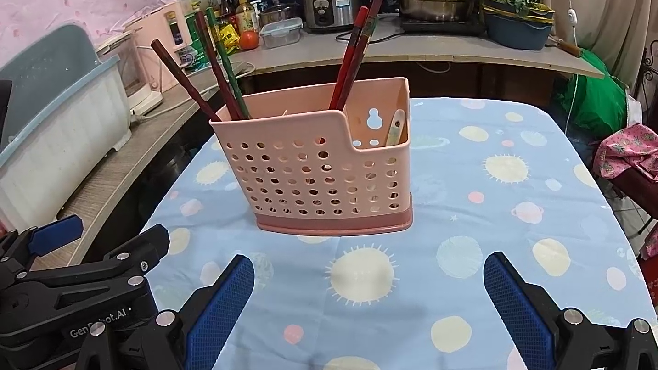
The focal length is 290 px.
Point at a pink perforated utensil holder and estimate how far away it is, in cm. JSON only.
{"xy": [312, 169], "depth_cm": 25.3}
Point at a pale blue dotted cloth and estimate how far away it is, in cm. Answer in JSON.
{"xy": [373, 351], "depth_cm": 20.8}
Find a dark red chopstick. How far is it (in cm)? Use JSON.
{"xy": [363, 12], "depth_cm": 22.4}
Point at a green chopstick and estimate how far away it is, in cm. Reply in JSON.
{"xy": [210, 12], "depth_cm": 21.5}
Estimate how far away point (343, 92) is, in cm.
25.0
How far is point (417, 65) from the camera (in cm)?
75.6
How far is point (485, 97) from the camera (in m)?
0.841
